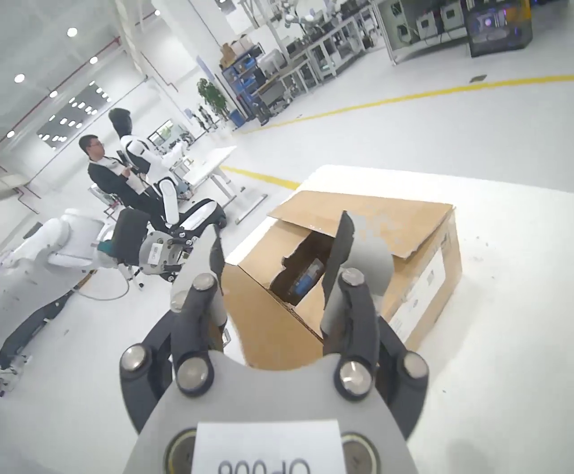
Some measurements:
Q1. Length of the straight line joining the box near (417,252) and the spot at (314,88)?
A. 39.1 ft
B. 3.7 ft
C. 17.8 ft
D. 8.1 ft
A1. C.

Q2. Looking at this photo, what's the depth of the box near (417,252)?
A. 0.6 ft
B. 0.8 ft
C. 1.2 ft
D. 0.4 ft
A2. B.

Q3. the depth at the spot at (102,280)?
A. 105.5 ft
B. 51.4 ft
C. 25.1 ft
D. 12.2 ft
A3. D.

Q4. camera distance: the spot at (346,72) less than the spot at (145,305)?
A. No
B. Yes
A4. A.

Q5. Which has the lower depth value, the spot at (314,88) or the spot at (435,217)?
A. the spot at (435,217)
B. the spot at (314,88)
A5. A.

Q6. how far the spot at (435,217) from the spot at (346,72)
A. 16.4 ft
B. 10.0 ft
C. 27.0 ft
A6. A.

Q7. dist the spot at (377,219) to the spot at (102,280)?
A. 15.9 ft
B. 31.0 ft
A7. A.

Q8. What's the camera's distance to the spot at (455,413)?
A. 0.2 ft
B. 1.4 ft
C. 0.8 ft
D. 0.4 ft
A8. C.

